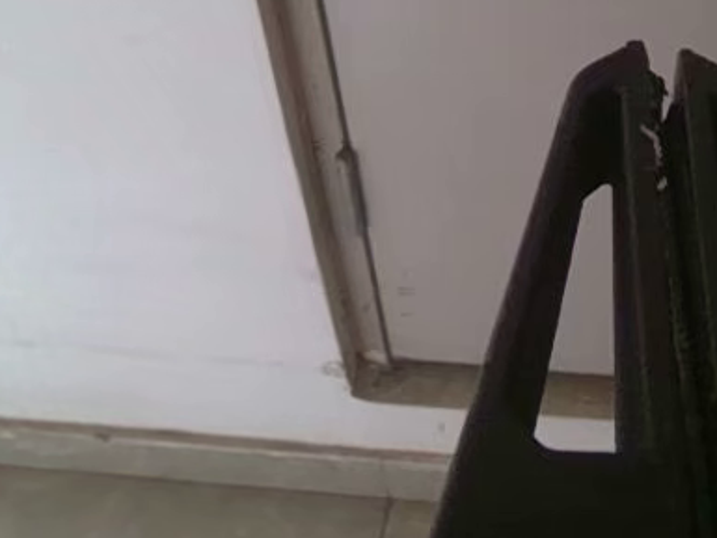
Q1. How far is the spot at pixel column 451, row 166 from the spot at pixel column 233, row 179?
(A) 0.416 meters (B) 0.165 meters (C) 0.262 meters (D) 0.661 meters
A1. B

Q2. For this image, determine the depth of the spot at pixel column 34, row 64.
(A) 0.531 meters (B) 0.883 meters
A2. B

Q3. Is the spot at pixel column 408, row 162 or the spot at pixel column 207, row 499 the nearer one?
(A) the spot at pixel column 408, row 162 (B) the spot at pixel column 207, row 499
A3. A

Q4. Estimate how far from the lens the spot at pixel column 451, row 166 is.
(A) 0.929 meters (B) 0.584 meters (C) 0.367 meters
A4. A

